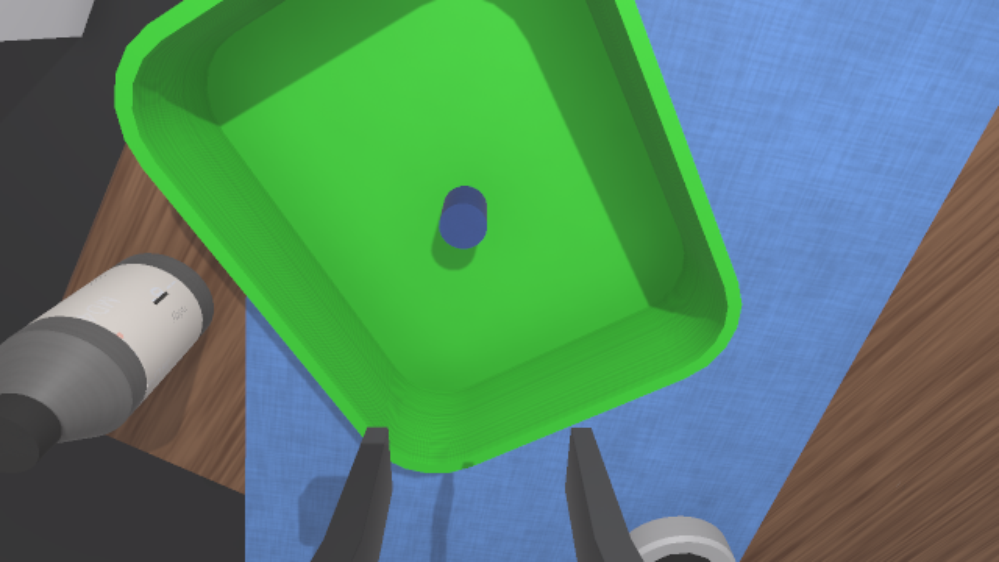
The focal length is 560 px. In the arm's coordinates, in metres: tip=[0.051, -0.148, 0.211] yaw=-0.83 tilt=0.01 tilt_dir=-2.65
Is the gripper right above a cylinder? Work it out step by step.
Cylinder: pixel (464, 217)
Spot straight below the gripper: (483, 222)
Error right in the picture: about -0.010 m
Error up in the picture: about 0.002 m
Picture right, in the arm's axes = (cos(yaw), sin(yaw)) = (cos(-0.83), sin(-0.83)) = (0.675, -0.738)
Picture up, in the arm's axes = (-sin(yaw), cos(yaw)) = (0.738, 0.675)
Move = error right * picture right + error up * picture up = -0.010 * (0.675, -0.738) + 0.002 * (0.738, 0.675) = (-0.005, 0.009) m
New position = tip + move = (0.051, -0.148) + (-0.005, 0.009) = (0.046, -0.139) m
Distance to move = sqrt((-0.005)^2 + 0.009^2) = 0.010 m
Lined up (within 0.02 m)? 0.010 < 0.02, so yes
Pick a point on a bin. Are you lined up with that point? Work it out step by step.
Bin: pixel (366, 174)
Spot straight below the gripper: (483, 222)
Error right in the picture: about -0.063 m
Error up in the picture: about 0.016 m
Picture right, in the arm's axes = (cos(yaw), sin(yaw)) = (cos(-0.83), sin(-0.83)) = (0.675, -0.738)
Picture up, in the arm's axes = (-sin(yaw), cos(yaw)) = (0.738, 0.675)
Move = error right * picture right + error up * picture up = -0.063 * (0.675, -0.738) + 0.016 * (0.738, 0.675) = (-0.031, 0.057) m
New position = tip + move = (0.051, -0.148) + (-0.031, 0.057) = (0.020, -0.091) m
Distance to move = sqrt((-0.031)^2 + 0.057^2) = 0.065 m
Lined up (within 0.02 m)? 0.065 >= 0.02, so no
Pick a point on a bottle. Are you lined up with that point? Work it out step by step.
Bottle: pixel (97, 355)
Spot straight below the gripper: (483, 222)
Error right in the picture: about -0.168 m
Error up in the picture: about -0.044 m
Picture right, in the arm's axes = (cos(yaw), sin(yaw)) = (cos(-0.83), sin(-0.83)) = (0.675, -0.738)
Picture up, in the arm's axes = (-sin(yaw), cos(yaw)) = (0.738, 0.675)
Move = error right * picture right + error up * picture up = -0.168 * (0.675, -0.738) + (-0.044) * (0.738, 0.675) = (-0.146, 0.094) m
New position = tip + move = (0.051, -0.148) + (-0.146, 0.094) = (-0.095, -0.054) m
Distance to move = sqrt((-0.146)^2 + 0.094^2) = 0.174 m
Lined up (within 0.02 m)? 0.174 >= 0.02, so no
